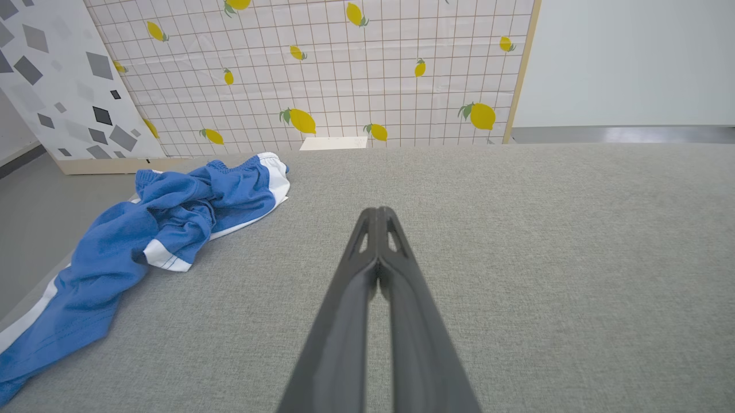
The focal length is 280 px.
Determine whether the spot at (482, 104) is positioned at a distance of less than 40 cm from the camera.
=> no
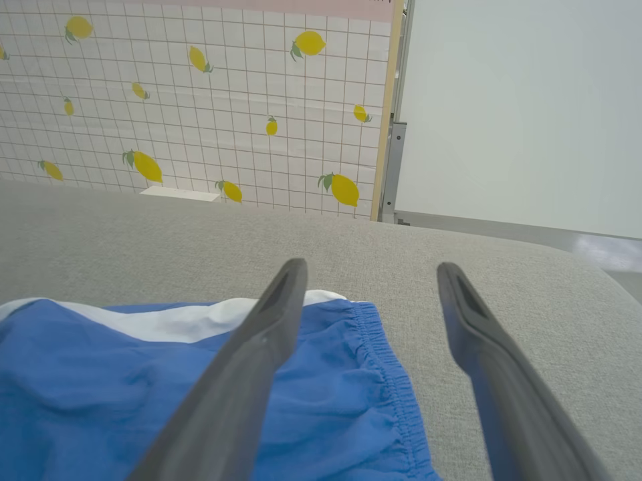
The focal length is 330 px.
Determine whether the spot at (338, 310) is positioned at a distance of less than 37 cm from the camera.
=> yes
